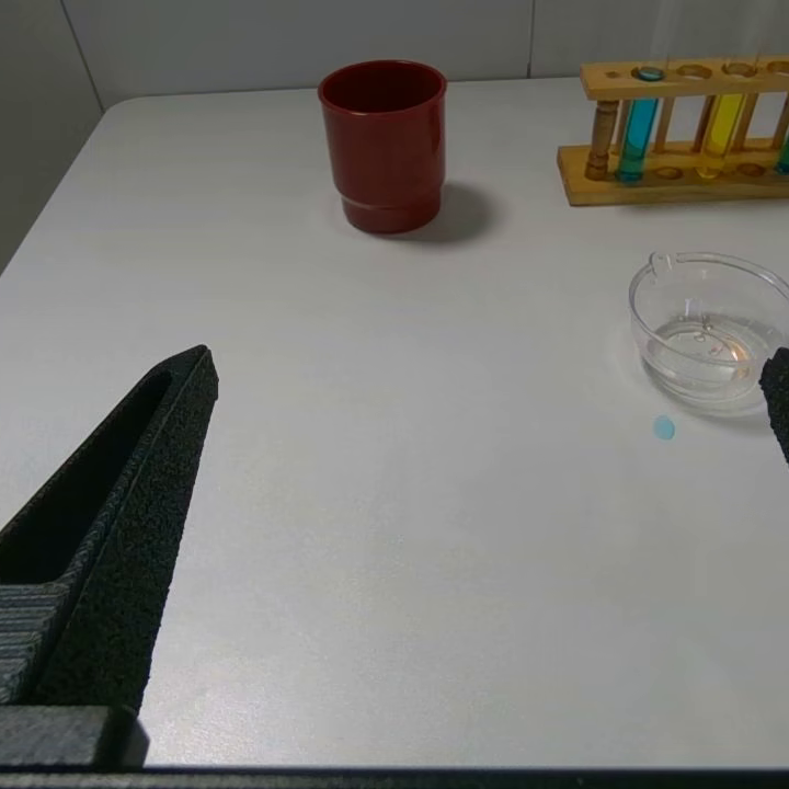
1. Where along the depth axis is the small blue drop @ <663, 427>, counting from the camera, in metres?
That's 0.362m.
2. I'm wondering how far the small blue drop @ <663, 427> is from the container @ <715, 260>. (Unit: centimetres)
approx 11.1cm
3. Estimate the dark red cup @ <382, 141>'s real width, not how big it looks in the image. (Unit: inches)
Maybe 2.9in.
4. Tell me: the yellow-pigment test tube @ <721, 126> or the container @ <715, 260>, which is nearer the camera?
The container is nearer the lens.
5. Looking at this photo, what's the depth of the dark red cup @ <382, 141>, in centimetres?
It's roughly 43.2cm from the lens.
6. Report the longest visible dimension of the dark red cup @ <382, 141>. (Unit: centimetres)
around 11.7cm
